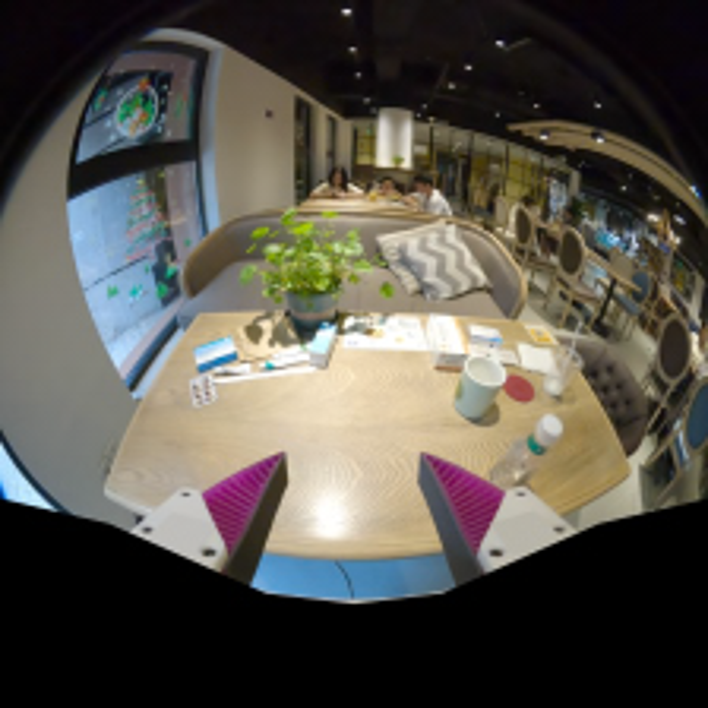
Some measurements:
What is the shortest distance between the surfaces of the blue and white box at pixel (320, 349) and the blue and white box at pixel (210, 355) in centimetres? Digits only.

18

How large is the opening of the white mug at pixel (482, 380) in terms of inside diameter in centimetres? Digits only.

8

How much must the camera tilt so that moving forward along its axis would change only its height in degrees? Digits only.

50

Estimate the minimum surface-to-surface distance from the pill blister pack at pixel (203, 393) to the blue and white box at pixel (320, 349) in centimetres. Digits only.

21

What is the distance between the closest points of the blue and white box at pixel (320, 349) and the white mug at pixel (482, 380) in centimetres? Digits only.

27

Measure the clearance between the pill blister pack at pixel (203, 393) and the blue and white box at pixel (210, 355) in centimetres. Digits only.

2

